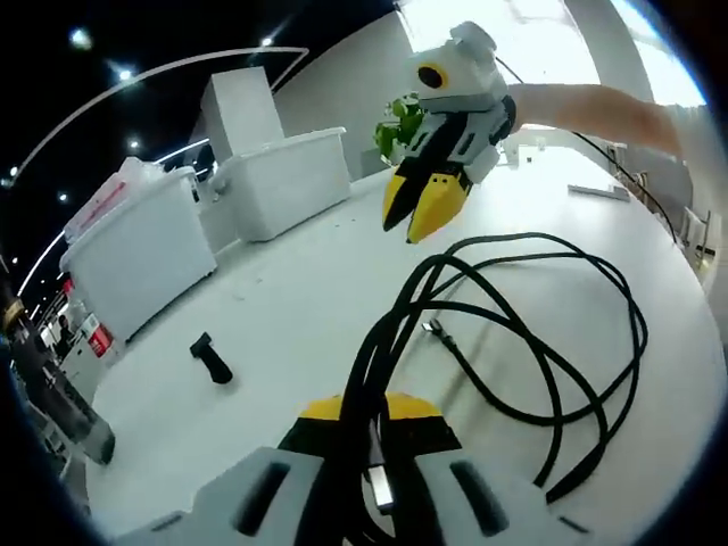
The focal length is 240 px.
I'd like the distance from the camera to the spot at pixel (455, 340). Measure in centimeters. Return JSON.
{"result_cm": 15.7}
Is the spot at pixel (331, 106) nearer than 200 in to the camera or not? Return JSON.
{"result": true}
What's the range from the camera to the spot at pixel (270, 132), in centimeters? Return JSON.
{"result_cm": 226.0}
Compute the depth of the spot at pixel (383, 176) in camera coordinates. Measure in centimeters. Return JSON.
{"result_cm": 101.0}
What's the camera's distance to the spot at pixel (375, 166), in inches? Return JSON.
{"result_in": 107.4}
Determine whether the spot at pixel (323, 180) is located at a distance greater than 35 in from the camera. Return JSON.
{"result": false}
